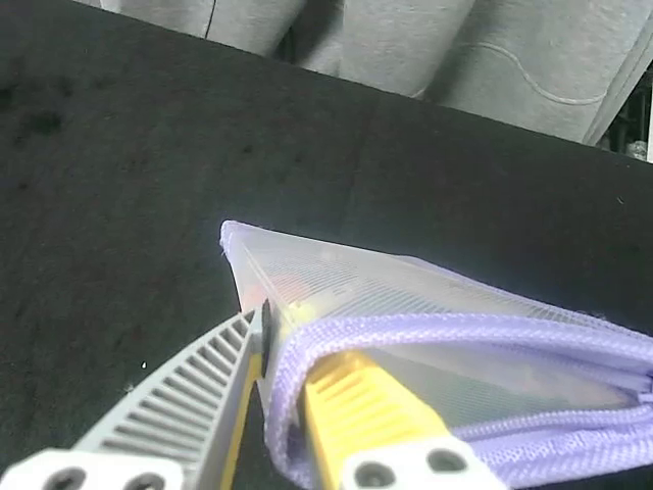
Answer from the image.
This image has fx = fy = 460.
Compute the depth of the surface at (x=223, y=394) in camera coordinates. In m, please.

0.093 m

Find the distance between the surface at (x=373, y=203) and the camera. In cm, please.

36.8 cm

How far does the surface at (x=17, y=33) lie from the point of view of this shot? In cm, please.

43.4 cm

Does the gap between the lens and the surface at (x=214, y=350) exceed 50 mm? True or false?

true

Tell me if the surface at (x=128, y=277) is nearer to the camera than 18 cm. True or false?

false

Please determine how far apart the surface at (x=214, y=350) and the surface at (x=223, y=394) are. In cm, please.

1.6 cm

